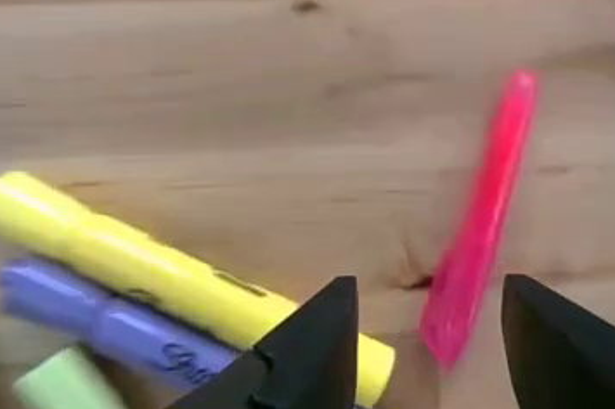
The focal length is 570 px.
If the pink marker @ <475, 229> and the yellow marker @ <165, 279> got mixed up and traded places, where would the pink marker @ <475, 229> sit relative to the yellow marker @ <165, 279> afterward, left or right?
Left.

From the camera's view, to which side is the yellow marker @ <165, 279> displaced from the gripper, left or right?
Left.

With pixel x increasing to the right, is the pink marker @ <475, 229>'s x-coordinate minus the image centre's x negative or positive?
Positive.

